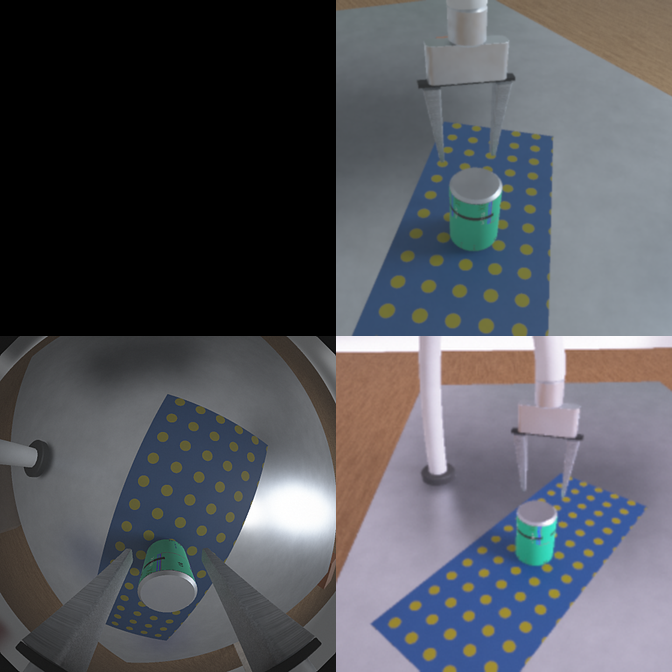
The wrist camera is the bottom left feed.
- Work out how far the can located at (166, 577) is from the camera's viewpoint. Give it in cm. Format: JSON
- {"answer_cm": 13.9}
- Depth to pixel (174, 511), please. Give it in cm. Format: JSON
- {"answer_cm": 24.3}
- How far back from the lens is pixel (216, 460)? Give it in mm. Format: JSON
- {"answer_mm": 236}
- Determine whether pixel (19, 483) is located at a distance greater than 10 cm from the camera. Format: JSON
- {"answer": true}
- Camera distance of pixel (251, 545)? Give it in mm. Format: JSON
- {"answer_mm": 257}
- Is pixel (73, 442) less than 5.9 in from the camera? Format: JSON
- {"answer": false}
